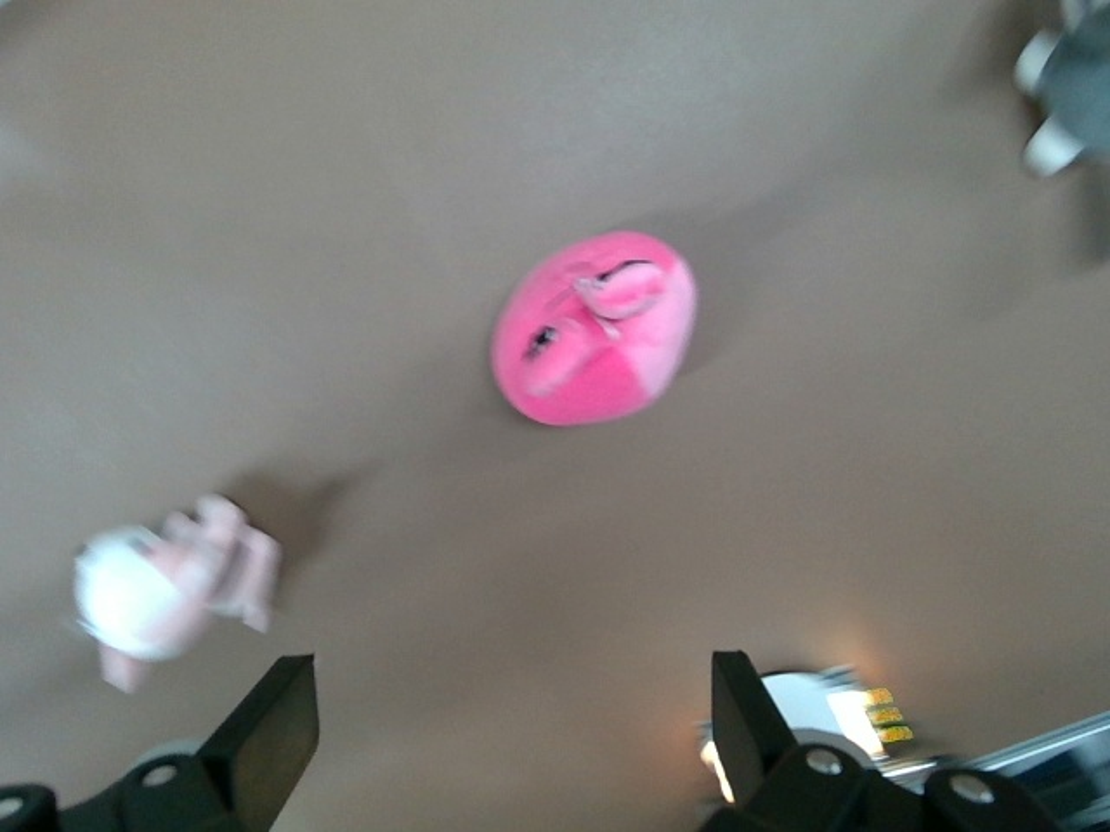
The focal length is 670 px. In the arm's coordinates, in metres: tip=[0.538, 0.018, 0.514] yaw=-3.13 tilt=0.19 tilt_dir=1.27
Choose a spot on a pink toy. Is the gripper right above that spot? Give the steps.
Pink toy: at (592, 337)
Going straight down, the gripper lands at: (570, 340)
Offset right in the image ≈ 0.019 m
Offset up in the image ≈ 0.003 m
Image right, in the arm's axes = (cos(yaw), sin(yaw)) = (cos(-3.13), sin(-3.13)) = (-1.000, -0.012)
Image up, in the arm's axes = (-sin(yaw), cos(yaw)) = (0.012, -1.000)
Move = offset right · image right + offset up · image up = 0.019 · (-1.000, -0.012) + 0.003 · (0.012, -1.000) = (-0.019, -0.003) m
Goal = tip + move = (0.538, 0.018) + (-0.019, -0.003) = (0.519, 0.015) m
Distance to move = √((-0.019)² + (-0.003)²) = 0.019 m
Lined up (within 0.02 m)? 0.019 < 0.02, so yes
